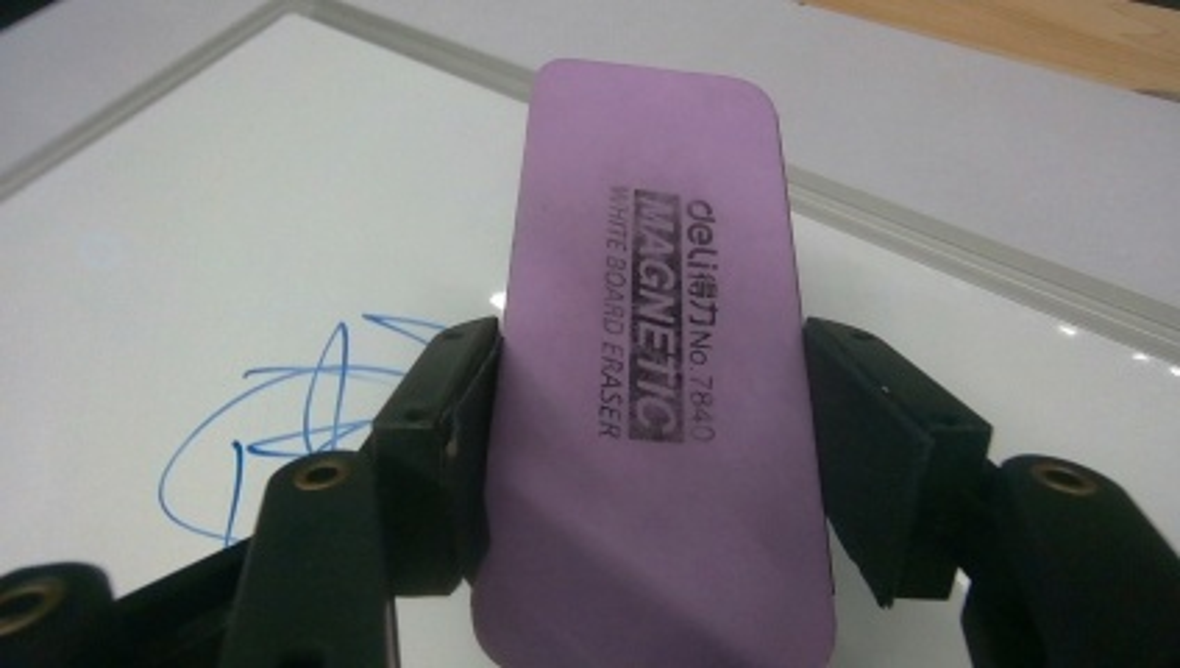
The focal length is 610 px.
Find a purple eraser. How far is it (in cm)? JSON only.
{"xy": [658, 566], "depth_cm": 7.6}
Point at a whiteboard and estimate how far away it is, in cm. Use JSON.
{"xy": [262, 237], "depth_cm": 22.3}
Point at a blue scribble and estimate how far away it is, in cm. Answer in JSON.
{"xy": [332, 374], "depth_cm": 18.6}
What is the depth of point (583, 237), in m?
0.09
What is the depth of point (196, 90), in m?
0.28
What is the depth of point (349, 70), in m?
0.27
